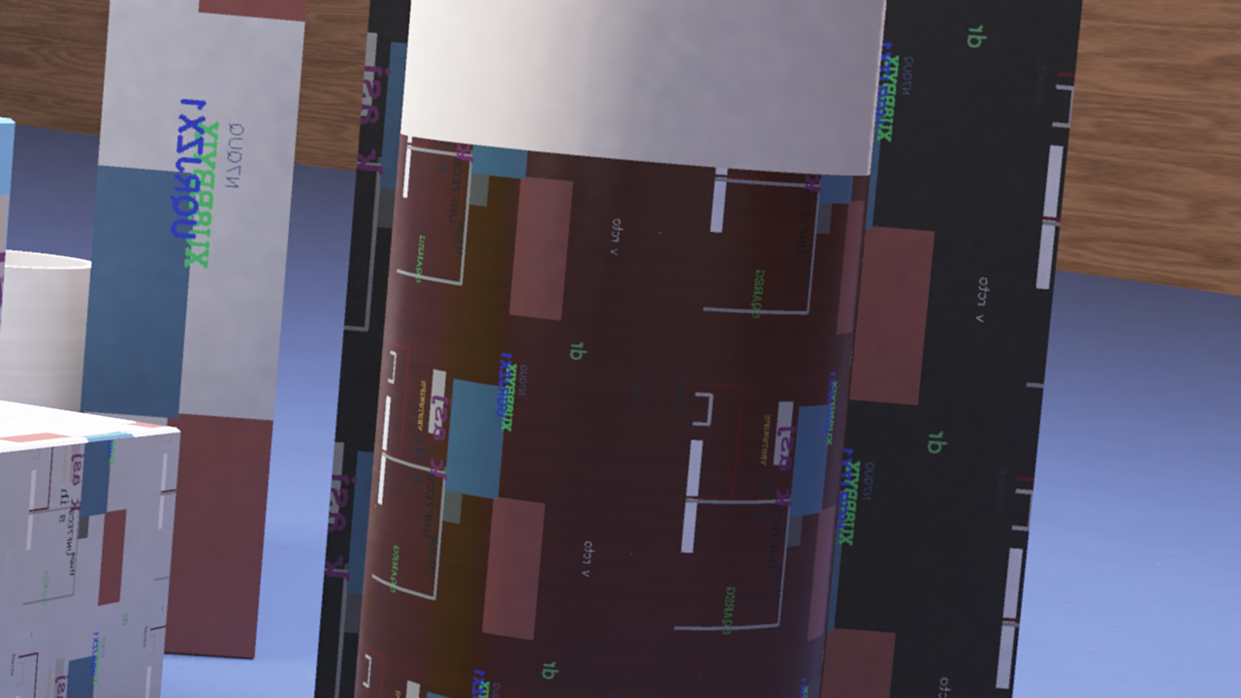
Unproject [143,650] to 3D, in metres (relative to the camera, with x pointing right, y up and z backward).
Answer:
(-0.119, -0.075, -0.792)

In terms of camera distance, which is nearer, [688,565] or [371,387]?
[688,565]

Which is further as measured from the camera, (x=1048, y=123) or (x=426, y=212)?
(x=1048, y=123)

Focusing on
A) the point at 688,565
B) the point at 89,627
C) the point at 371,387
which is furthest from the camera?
the point at 89,627

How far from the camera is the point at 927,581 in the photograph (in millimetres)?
712

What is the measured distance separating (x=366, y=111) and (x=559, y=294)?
0.155m

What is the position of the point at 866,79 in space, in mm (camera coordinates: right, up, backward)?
(45, 49, -575)

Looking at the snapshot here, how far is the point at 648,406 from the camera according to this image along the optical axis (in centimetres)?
55.4

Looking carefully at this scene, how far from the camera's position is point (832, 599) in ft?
2.332

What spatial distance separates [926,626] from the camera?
712mm

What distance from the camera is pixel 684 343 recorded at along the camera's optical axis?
1.818ft

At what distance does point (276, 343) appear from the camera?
2.829ft

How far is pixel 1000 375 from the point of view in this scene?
2.323 feet

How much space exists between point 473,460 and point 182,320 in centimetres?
31.3

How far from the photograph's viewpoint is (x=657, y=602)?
0.558 meters

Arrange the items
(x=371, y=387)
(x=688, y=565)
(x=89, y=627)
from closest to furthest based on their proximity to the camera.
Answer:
1. (x=688, y=565)
2. (x=371, y=387)
3. (x=89, y=627)

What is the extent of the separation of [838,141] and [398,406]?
3.67 inches

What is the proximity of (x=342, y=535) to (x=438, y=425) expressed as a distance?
0.143 m

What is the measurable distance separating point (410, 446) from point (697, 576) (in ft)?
0.190

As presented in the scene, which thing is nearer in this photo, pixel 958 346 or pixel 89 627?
pixel 958 346

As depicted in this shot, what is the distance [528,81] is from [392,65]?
146 mm

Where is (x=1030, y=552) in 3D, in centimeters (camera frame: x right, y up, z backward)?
(15.7, -7.8, -121.2)

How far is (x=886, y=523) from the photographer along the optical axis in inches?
27.95
